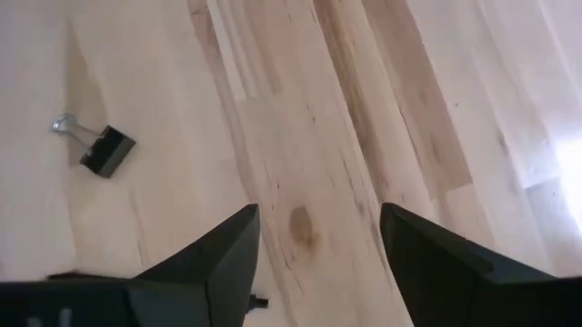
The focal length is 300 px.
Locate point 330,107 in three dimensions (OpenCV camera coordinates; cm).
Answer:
(2.8, -4.5, 24.1)

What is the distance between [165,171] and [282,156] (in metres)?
0.087

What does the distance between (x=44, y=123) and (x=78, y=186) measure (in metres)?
0.053

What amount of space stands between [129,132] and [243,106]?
8.6cm

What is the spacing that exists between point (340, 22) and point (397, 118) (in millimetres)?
97

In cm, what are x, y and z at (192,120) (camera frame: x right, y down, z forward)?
(-7.9, -3.3, 22.5)

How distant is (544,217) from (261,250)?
243 mm

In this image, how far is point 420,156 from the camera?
245 millimetres

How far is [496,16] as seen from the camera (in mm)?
277

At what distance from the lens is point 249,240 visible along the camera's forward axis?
0.289 ft

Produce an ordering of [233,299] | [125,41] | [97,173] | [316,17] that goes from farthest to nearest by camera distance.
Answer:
[316,17] > [125,41] > [97,173] > [233,299]

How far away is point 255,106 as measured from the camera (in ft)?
0.764

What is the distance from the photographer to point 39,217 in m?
0.200

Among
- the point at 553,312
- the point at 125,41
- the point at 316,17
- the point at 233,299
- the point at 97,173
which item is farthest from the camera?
the point at 316,17

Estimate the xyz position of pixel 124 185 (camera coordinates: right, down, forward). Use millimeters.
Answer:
(-123, 16, 211)

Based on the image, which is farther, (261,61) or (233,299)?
(261,61)

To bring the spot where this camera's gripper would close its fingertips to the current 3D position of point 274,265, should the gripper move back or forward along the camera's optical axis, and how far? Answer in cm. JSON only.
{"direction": "forward", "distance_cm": 10.7}

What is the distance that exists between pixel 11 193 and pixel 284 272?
19.6 cm

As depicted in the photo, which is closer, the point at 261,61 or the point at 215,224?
the point at 215,224

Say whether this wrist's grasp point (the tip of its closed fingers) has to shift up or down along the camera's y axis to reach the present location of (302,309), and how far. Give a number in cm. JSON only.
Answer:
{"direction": "down", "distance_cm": 8.8}

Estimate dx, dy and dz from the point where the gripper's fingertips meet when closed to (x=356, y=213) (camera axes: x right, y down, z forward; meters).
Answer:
(0.036, 0.020, 0.122)

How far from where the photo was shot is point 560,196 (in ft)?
0.845

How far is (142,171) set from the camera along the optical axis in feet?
0.703

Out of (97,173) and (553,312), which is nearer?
(553,312)

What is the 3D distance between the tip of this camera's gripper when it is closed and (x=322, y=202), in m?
0.120

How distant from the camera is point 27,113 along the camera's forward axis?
20.9 cm

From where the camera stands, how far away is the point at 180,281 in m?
0.056
